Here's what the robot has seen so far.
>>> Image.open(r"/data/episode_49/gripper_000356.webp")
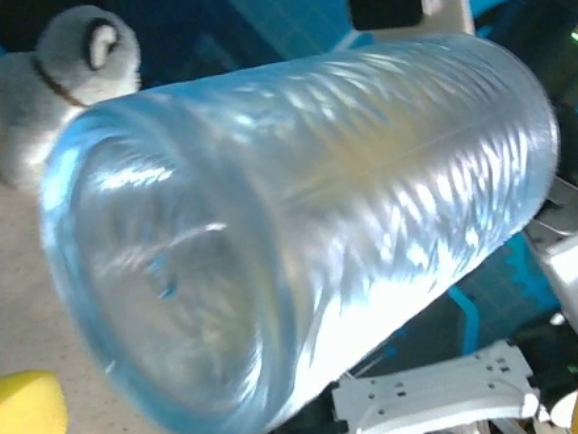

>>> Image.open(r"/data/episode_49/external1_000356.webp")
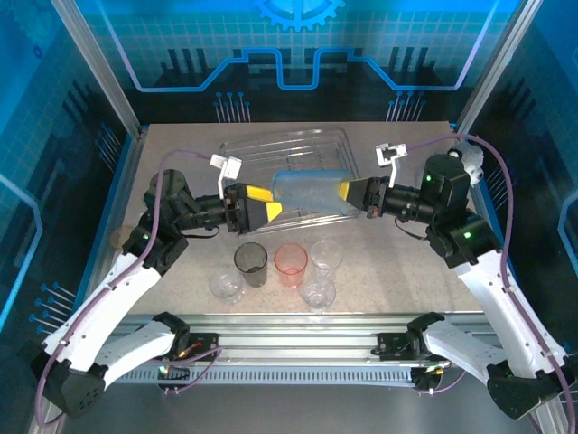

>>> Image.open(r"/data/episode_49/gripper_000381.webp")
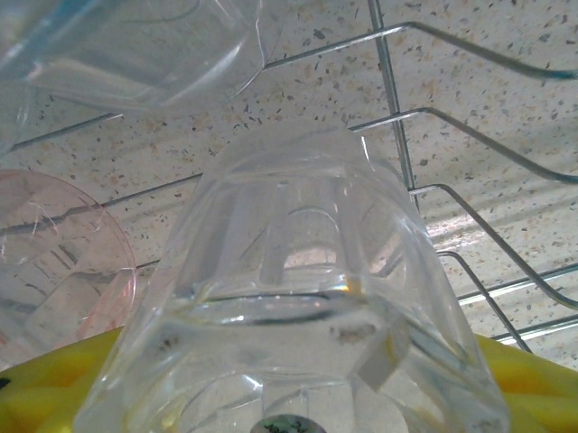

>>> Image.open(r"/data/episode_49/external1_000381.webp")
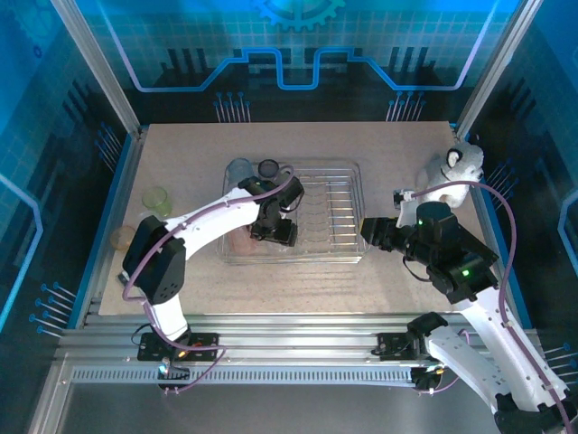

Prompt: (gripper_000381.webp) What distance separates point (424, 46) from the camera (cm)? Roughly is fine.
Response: 15 centimeters

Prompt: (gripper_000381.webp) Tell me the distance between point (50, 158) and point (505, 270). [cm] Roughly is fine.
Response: 23 centimeters

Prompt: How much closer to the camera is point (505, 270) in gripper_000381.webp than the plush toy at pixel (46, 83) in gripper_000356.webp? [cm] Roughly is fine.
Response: 39 centimeters

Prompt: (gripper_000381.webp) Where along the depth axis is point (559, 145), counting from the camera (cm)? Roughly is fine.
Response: 17 centimeters

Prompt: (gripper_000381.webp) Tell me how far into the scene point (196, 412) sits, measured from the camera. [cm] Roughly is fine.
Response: 7 centimeters

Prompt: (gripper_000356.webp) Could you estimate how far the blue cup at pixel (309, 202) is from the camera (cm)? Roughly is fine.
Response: 9 centimeters

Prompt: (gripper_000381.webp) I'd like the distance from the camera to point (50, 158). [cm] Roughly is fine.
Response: 16 centimeters

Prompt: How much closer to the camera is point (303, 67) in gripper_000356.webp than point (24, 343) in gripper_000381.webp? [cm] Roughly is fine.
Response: 7 centimeters

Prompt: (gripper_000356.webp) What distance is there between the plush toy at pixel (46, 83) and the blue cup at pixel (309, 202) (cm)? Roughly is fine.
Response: 58 centimeters

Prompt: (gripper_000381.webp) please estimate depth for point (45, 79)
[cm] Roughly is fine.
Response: 15 centimeters

